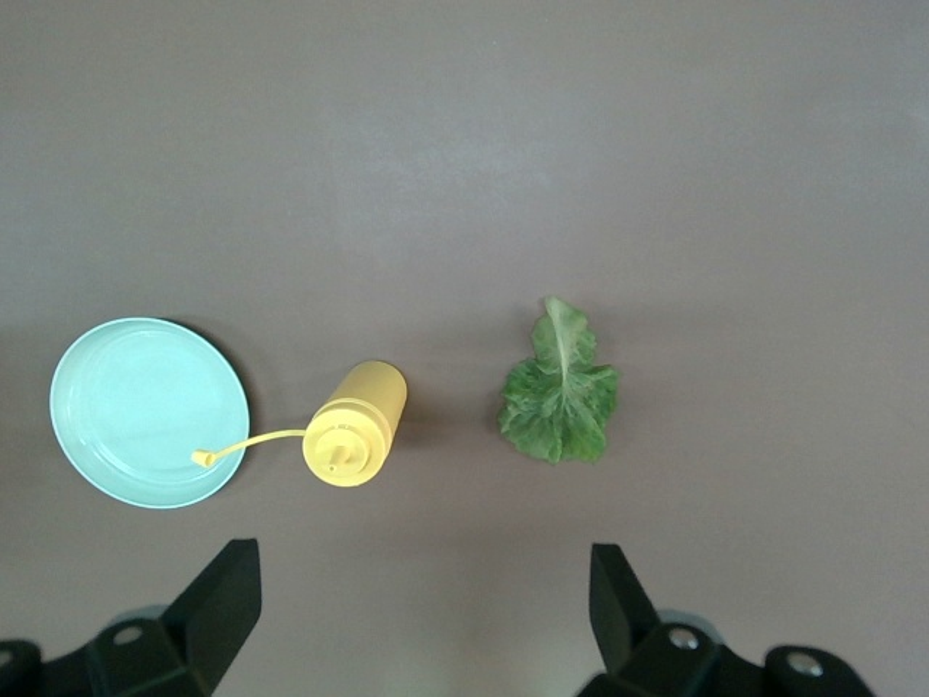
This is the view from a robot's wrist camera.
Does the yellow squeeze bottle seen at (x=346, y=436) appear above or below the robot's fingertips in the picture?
Above
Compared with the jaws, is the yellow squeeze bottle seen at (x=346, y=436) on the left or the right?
Left
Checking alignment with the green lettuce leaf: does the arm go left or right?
Right
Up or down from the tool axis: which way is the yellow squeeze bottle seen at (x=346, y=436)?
Down
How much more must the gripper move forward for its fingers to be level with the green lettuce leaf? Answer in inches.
15.3 in
